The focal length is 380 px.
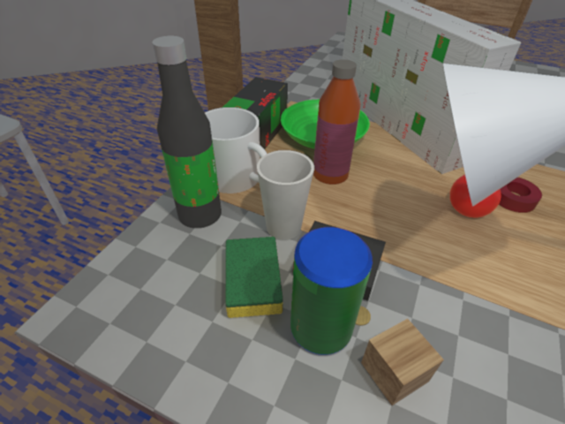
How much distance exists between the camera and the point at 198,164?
43.8 centimetres

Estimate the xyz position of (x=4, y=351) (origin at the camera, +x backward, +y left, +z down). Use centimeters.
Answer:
(-116.2, 85.6, 42.9)

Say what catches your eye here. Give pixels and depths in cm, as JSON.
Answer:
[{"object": "can", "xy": [327, 288], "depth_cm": 29.9}, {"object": "mug", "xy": [236, 151], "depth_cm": 50.8}, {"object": "bottle", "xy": [185, 139], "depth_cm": 41.0}]

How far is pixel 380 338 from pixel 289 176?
0.226m

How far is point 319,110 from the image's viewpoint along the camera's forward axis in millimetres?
514

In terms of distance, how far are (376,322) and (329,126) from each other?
0.259 meters

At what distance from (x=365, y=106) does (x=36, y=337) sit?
627 mm

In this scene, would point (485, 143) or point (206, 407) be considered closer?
point (485, 143)

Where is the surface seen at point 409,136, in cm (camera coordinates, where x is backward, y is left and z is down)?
(-63.8, -21.4, -12.8)

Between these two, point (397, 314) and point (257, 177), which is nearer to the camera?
point (397, 314)

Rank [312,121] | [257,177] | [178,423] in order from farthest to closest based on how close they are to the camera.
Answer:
[312,121]
[257,177]
[178,423]

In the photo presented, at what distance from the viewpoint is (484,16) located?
1.533 meters

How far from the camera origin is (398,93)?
2.068 feet

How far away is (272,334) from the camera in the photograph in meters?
0.394

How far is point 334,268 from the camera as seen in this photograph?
0.305 metres

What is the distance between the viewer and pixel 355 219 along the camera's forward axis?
520mm

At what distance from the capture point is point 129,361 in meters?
0.371

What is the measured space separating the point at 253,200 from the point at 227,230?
0.066 meters
